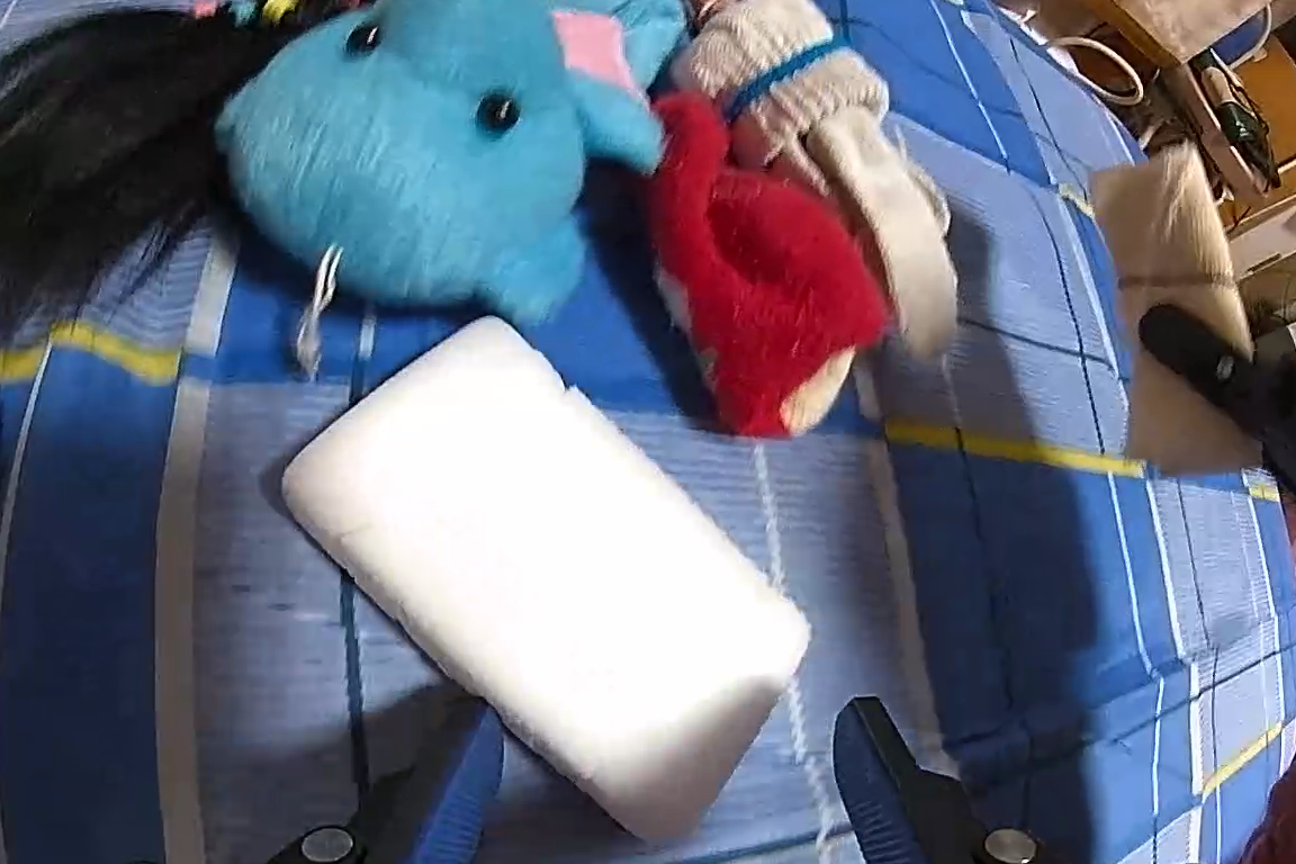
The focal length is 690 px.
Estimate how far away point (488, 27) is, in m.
0.099
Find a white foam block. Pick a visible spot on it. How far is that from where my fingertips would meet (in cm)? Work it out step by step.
Where the fingertips would meet: pixel (663, 707), depth ≈ 13.1 cm
White foam block: pixel (478, 497), depth ≈ 12.1 cm
Forward = object depth − fingertip depth = 12.1 − 13.1 = -1.0 cm
Right of the fingertips ≈ -3.3 cm
Down from the fingertips ≈ -4.0 cm
Straight-line distance = √(forward² + right² + down²) = √((-1.0)² + (-3.3)² + (-4.0)²) = 5.3 cm
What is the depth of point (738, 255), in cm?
15.0
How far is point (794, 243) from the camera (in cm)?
14.8
